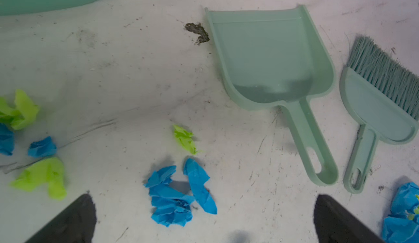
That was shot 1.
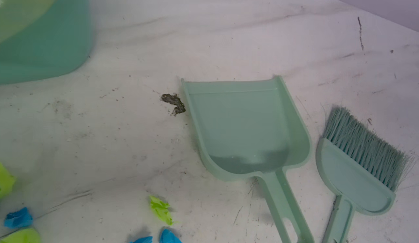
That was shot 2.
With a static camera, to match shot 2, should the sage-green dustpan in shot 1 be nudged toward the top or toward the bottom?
toward the bottom
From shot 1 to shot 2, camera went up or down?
up
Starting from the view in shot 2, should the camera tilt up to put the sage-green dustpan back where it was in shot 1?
no
